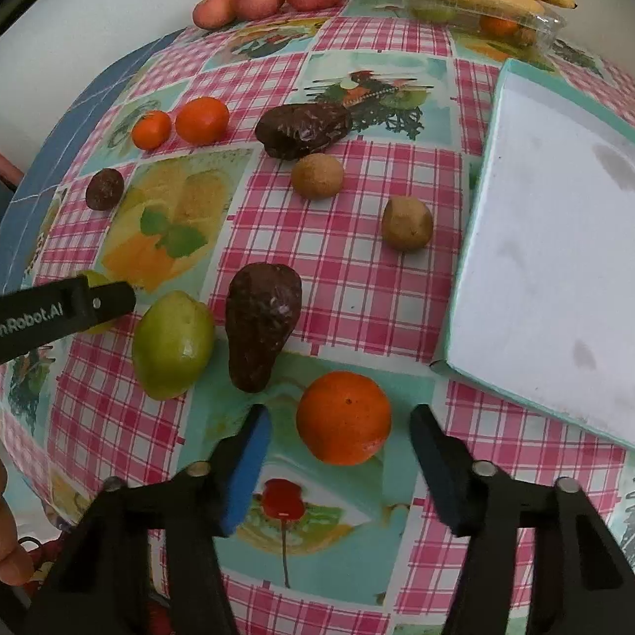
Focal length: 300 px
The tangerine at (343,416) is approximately 1.4 in in width.
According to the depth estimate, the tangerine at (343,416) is 3.9 in from the camera.
